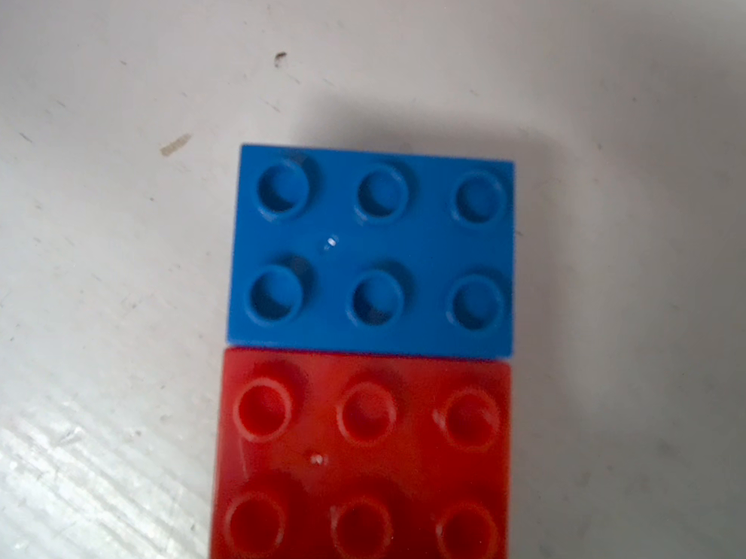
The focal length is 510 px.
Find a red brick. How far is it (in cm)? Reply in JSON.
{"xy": [363, 457], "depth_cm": 7.6}
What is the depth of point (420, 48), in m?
0.109
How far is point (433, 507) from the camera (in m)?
0.076
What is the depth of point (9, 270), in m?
0.107
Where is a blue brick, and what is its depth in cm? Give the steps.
Pixel: (372, 250)
Edges: (233, 245), (514, 261)
Size in pixels = √((514 − 233)² + (261 − 245)²) = 281 px
Physical size ≈ 4.5 cm
Depth = focal length × physical size ÷ size in pixels = 510 × 4.5 ÷ 281 = 8.2 cm
